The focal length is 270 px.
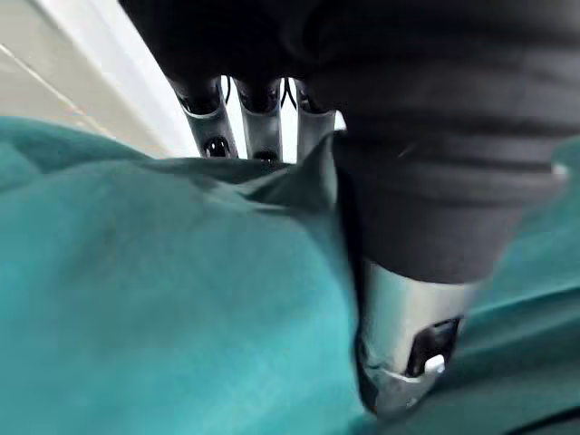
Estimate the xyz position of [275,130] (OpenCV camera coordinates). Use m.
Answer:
(-0.009, -0.043, 0.122)

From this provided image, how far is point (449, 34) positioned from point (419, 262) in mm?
39

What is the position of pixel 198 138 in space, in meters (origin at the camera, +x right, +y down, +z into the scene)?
(-0.040, -0.036, 0.111)

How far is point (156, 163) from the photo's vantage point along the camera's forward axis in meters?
0.078

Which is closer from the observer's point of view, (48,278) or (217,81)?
(48,278)

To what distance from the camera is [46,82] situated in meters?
0.157

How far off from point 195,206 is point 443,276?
5.8 centimetres

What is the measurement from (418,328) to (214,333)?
0.047 m

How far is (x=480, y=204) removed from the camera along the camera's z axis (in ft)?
0.149

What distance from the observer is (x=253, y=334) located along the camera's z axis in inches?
2.48

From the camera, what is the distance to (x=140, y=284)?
61 mm

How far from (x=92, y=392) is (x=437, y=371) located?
7.6 cm

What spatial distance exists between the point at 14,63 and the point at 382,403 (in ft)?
0.767

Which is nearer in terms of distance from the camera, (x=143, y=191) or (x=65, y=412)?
(x=65, y=412)

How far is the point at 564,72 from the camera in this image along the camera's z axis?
0.110 feet

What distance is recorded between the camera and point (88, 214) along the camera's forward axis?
6.3 centimetres

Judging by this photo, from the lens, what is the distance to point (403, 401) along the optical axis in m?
0.073

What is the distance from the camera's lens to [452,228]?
1.98 inches

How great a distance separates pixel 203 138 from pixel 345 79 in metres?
0.082

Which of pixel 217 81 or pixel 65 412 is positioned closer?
pixel 65 412

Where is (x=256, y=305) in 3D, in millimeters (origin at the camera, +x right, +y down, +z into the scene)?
(-9, 19, 64)
